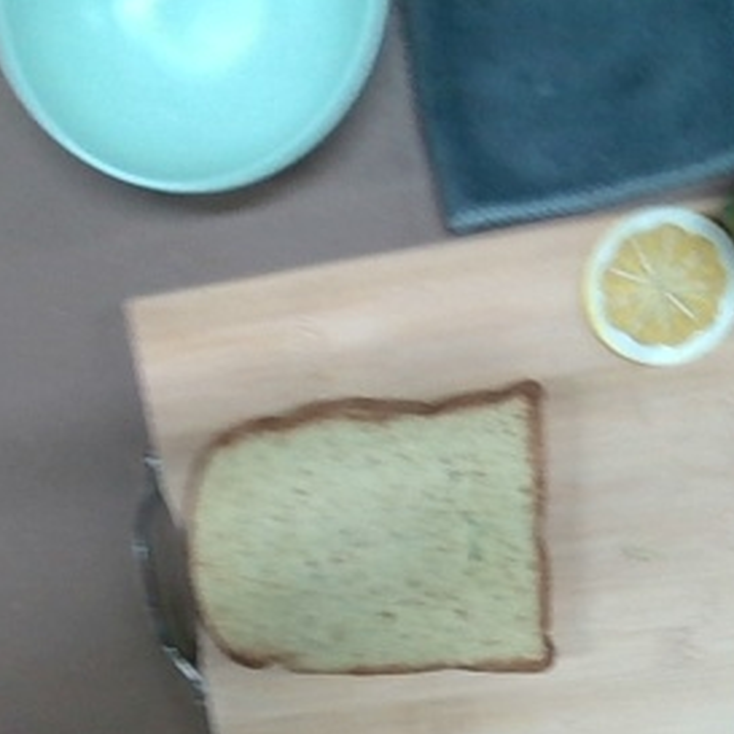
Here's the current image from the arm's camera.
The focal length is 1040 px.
In the real world, how wide is the bread? 14.0 cm
Distance, the bread at <364, 533> to the blue bowl at <184, 12>? 20.9 cm
